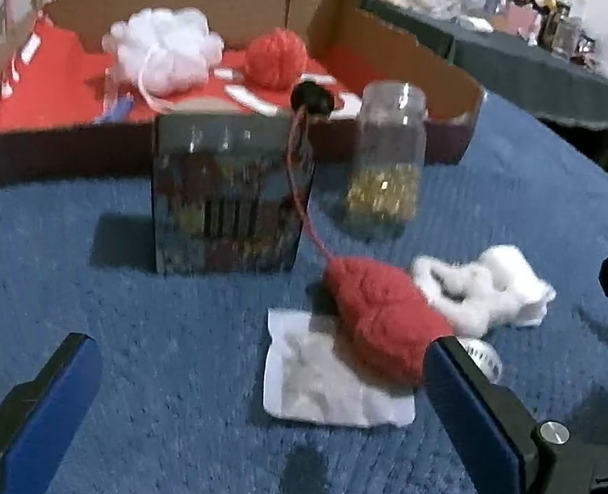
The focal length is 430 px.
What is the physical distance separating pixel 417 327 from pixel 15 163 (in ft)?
0.751

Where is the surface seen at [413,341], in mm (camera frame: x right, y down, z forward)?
(41, 35, 154)

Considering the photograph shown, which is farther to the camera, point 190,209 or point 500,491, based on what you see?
point 190,209

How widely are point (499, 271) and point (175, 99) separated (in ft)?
0.900

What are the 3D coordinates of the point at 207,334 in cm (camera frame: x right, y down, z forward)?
(-3.9, 3.6, 17.4)

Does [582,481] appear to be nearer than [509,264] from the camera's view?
Yes

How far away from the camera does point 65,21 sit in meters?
0.361

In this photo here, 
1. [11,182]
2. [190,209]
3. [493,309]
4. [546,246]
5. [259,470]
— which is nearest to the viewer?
[259,470]

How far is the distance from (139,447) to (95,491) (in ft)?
0.075

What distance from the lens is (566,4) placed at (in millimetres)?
1201

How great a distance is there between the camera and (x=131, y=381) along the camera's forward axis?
148 millimetres

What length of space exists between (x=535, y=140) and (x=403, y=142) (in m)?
0.316

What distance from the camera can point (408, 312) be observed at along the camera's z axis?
162 mm

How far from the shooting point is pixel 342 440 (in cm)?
14.8

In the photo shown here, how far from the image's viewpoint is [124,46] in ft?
0.981

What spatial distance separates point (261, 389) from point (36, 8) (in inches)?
15.50

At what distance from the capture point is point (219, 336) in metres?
0.174

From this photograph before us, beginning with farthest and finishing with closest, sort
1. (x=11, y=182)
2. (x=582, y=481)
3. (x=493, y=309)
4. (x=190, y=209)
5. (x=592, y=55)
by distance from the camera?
(x=592, y=55) > (x=11, y=182) > (x=493, y=309) > (x=190, y=209) > (x=582, y=481)

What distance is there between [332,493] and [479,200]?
9.60 inches

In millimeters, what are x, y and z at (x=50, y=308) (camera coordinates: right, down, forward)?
(-107, 28, 162)

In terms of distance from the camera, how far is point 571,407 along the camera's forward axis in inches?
6.80

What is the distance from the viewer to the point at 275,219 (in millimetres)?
190
